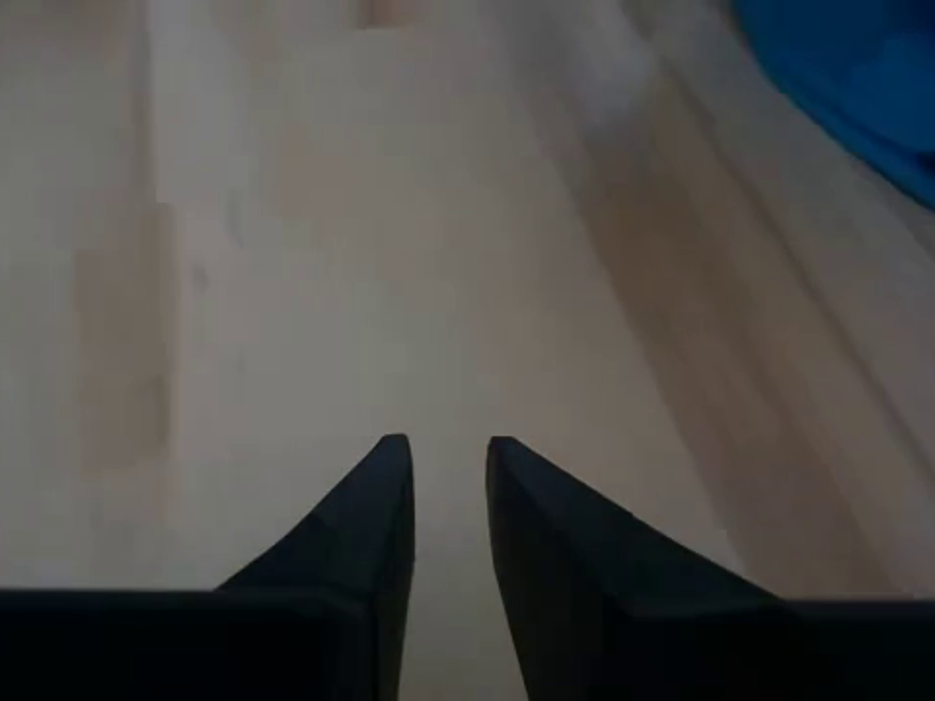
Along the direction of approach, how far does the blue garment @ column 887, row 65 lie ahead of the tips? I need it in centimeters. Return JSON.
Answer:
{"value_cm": 12.4}
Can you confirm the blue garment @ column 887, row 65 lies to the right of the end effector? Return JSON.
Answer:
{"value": true}
